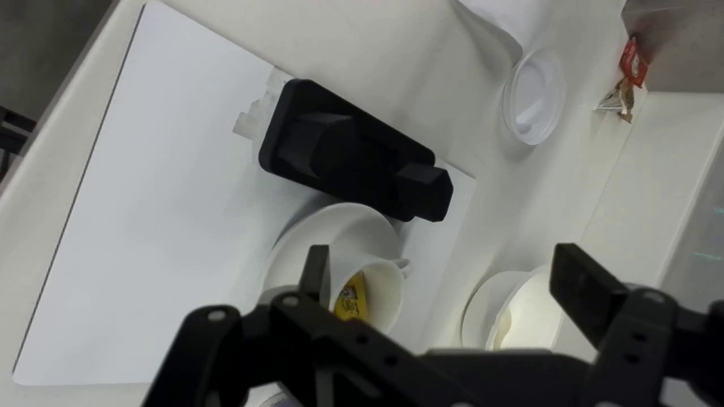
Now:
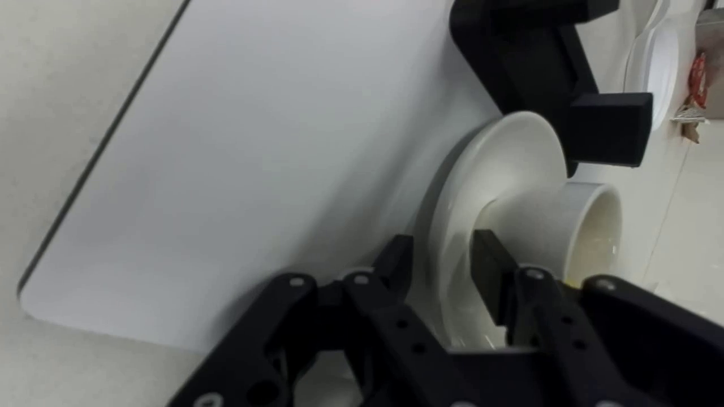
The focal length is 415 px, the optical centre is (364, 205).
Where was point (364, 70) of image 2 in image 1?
[191, 215]
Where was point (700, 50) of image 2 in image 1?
[632, 34]
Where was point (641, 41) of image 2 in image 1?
[513, 74]
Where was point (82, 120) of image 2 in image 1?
[21, 297]
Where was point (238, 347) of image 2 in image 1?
on the gripper
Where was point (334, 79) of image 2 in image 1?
[168, 228]
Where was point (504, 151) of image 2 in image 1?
[325, 226]
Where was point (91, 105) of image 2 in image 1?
[24, 290]
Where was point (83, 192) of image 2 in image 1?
[30, 326]
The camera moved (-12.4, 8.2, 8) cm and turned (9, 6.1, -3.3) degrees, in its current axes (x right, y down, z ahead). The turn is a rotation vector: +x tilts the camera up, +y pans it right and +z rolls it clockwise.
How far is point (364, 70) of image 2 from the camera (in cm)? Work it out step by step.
Same point in image 1: (191, 215)
Lens distortion: small
With the camera's turn undone = (191, 215) rotated by (-9, -6.1, 3.3) degrees = (131, 271)
Shift in x = 131 - 364 = -233 px
Pixels from centre = 131 - 364 = -233 px
Depth = (focal length * move right - pixels from centre * move ahead) / shift = (415 * (-12.4) - (-233) * 8) / (-233) = (-5146 - (-1864)) / (-233) = -3282 / (-233) = 14.1 cm
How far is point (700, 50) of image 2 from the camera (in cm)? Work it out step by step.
Same point in image 1: (632, 34)
Lens distortion: small
With the camera's turn undone = (632, 34) rotated by (-9, -6.1, 3.3) degrees = (569, 126)
Shift in x = 569 - 700 = -131 px
Pixels from centre = 569 - 364 = 205 px
Depth = (focal length * move right - pixels from centre * move ahead) / shift = (415 * (-12.4) - 205 * 8) / (-131) = (-5146 - 1640) / (-131) = -6786 / (-131) = 51.8 cm
